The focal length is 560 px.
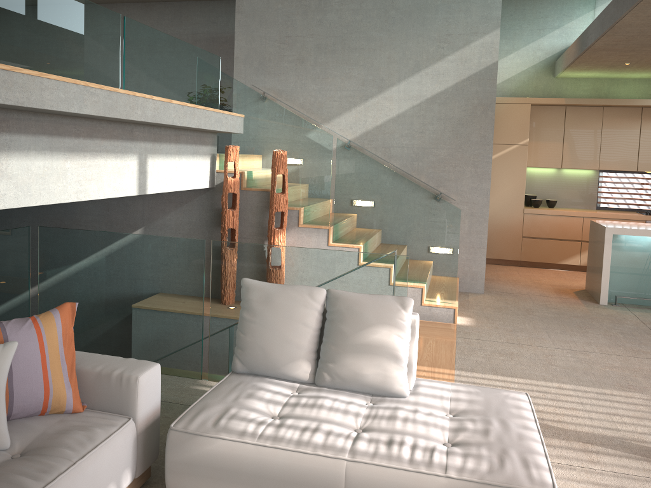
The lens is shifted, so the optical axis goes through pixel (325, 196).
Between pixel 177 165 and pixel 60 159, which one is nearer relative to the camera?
pixel 60 159

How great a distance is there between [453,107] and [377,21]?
4.58 feet

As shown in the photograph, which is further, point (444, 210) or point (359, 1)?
point (359, 1)

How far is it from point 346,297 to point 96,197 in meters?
2.12

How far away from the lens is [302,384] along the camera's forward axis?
2.93 metres

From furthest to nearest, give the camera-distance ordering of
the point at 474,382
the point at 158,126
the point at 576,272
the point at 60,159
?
the point at 576,272 > the point at 158,126 > the point at 474,382 > the point at 60,159

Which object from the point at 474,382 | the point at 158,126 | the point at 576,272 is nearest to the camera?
the point at 474,382

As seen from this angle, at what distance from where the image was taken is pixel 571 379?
4156 millimetres

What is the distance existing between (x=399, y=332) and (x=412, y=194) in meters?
2.87

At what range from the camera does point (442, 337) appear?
504 cm

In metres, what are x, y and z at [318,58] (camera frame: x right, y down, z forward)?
(-0.09, -1.75, 7.06)

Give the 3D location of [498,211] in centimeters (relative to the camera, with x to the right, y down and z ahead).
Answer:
(266, 23, 862)

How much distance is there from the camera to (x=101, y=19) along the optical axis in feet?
12.6

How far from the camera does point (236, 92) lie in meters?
5.95

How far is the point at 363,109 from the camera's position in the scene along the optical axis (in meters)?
6.97

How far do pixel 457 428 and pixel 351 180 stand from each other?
3.44 m

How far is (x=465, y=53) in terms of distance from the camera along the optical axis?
21.8 feet

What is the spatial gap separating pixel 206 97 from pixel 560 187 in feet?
19.9

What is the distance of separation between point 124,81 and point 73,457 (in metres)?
2.78

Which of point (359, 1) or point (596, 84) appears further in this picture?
point (596, 84)

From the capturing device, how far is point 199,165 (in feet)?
18.3

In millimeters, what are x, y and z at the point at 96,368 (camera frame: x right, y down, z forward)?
(-1042, 780, 2555)

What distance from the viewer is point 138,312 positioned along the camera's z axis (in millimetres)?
3970
